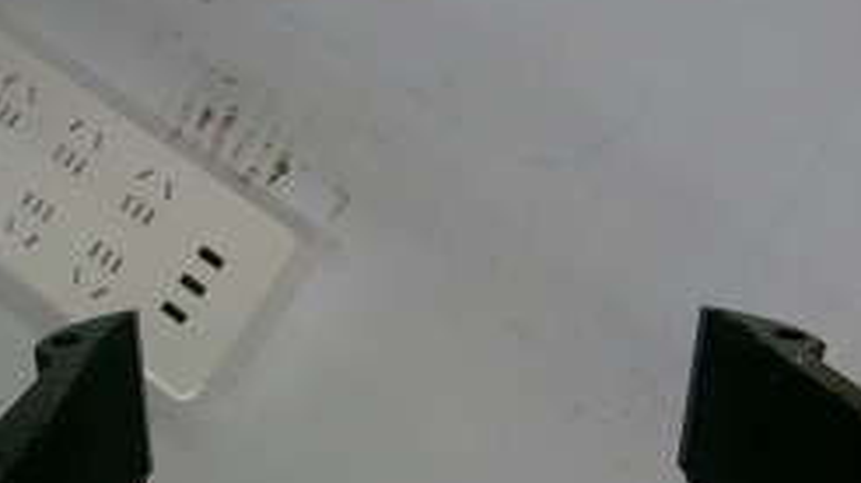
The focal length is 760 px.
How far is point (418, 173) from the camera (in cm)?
33.4
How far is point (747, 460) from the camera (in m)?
0.091
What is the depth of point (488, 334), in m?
0.321
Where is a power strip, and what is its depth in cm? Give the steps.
Location: (54, 180)
Edges: (19, 284), (143, 119)
Size in pixels = sqrt((143 - 19)**2 + (284 - 119)**2) = 206 px
Actual size ~ 9.1 cm
Distance from the camera = focal length * actual size / size in pixels = 760 * 9.1 / 206 = 33.6 cm
